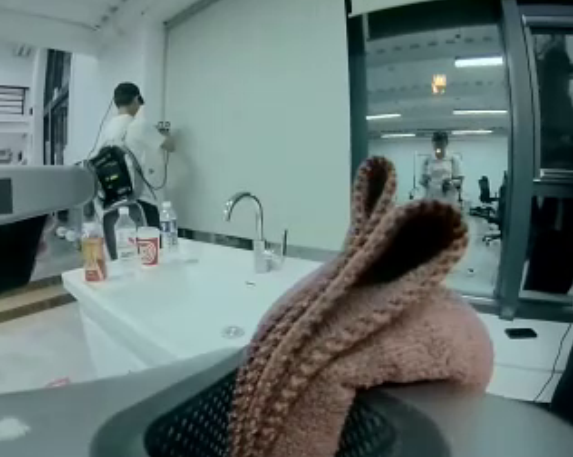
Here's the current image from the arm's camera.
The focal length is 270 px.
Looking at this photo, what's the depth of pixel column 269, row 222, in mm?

Around 1740mm.

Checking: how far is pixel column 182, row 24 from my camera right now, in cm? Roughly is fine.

Pixel column 182, row 24 sits about 193cm away.

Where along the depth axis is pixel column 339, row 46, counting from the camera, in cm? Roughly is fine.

Roughly 131cm.

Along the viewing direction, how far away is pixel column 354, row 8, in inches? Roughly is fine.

Depth: 48in.

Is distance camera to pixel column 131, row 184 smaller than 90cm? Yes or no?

no

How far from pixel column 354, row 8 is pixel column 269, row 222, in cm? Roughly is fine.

That's roughly 137cm.

